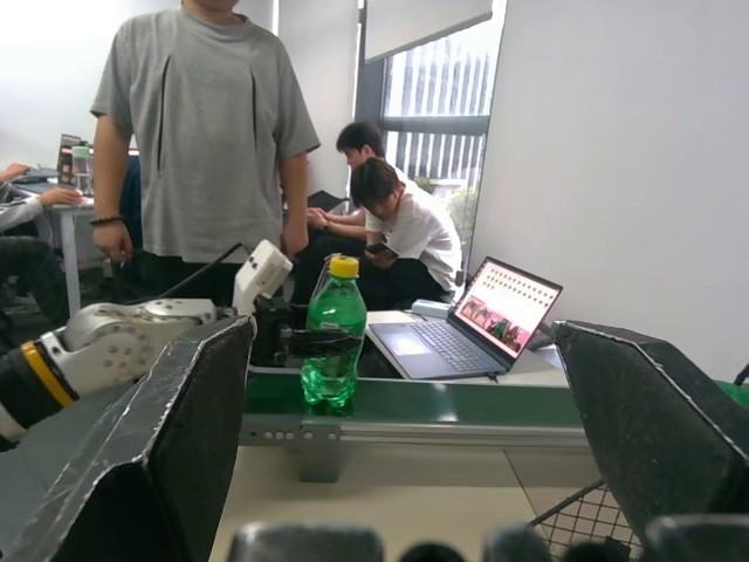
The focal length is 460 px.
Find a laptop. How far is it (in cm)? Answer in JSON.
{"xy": [485, 334], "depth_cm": 123.3}
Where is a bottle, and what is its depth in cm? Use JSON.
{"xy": [336, 307], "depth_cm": 46.3}
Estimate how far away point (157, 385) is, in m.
0.069
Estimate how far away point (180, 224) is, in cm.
110.1
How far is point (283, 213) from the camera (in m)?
1.243
